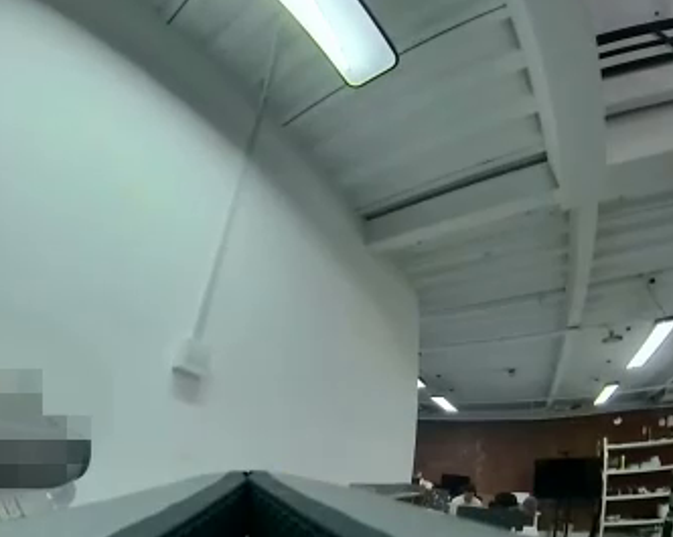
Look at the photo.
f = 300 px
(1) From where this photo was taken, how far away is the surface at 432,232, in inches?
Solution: 71.9
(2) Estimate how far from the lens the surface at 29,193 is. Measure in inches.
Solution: 18.3
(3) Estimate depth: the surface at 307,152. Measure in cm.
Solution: 162.2
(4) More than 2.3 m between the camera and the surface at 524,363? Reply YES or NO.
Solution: YES
